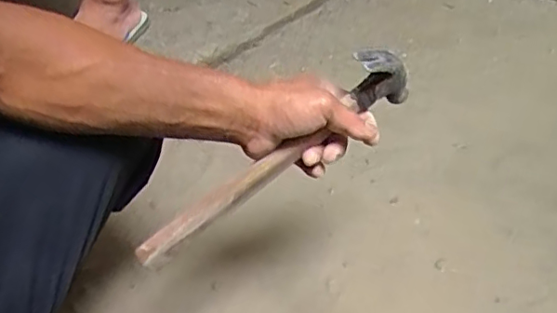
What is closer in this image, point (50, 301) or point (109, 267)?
point (50, 301)

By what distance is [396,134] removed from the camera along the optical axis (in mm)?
993

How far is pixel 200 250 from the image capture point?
0.840 metres

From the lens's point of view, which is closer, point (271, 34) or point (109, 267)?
point (109, 267)

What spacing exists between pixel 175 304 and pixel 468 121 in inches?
22.54

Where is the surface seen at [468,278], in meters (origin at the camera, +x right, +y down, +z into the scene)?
(0.249, 0.159, 0.758)

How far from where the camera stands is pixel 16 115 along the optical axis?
488mm

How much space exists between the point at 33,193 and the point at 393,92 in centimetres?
35.6

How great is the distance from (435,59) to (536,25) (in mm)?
255

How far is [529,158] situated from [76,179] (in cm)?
67.4

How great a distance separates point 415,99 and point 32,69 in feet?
2.440

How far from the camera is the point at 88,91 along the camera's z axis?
0.487 meters

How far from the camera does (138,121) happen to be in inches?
20.18

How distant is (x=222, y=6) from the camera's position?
1239 mm

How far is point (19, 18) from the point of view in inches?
18.70

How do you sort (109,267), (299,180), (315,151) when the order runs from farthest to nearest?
(299,180), (109,267), (315,151)

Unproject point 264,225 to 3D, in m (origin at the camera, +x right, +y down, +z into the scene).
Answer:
(-0.021, 0.103, 0.861)

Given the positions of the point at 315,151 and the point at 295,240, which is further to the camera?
the point at 295,240

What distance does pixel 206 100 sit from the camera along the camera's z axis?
1.708 feet

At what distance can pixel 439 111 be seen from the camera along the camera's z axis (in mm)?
1024

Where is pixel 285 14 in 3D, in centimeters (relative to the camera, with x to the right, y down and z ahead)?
(1.4, -30.6, 124.6)

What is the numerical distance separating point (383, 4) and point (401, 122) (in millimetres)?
428

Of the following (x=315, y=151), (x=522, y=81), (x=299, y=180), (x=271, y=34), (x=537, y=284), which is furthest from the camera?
(x=271, y=34)
